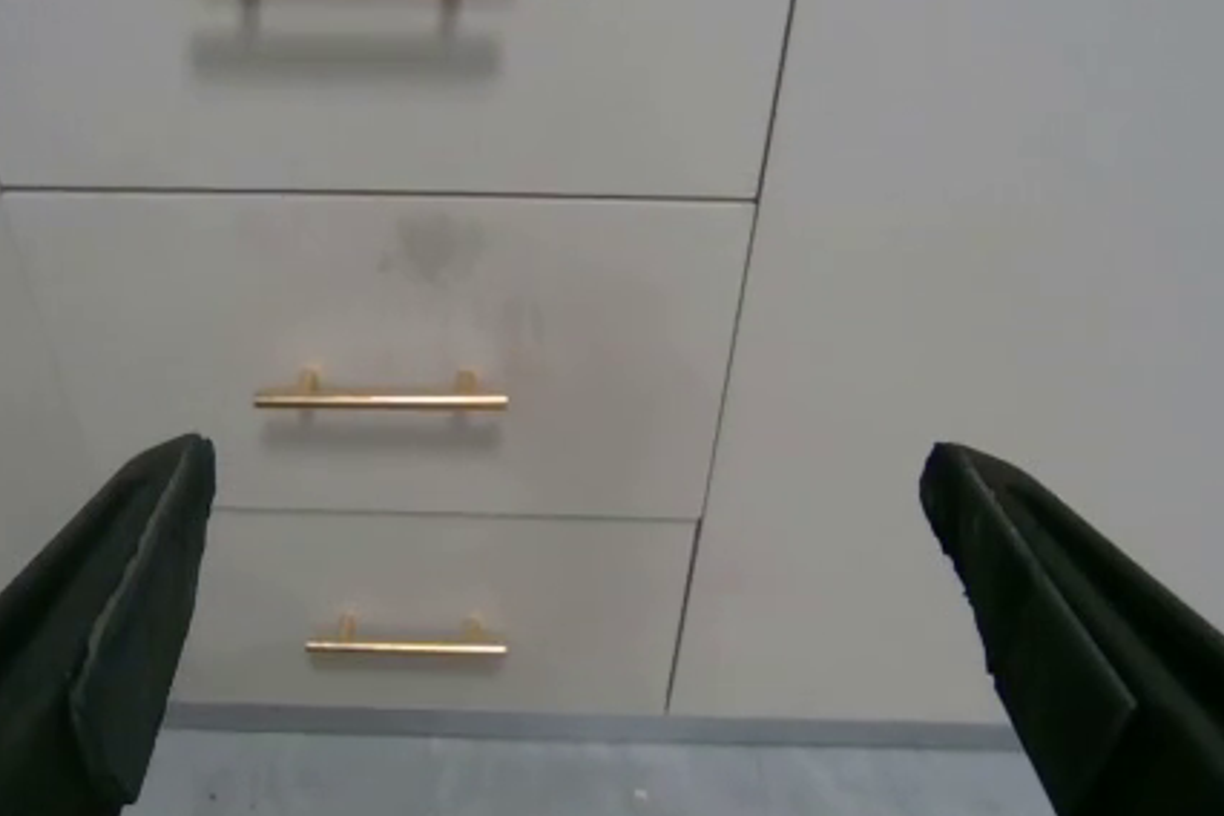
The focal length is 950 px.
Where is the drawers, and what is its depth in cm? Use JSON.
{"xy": [383, 317], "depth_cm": 53.0}
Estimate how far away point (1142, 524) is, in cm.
63.0
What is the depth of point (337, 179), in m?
0.483
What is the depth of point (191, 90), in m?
0.457
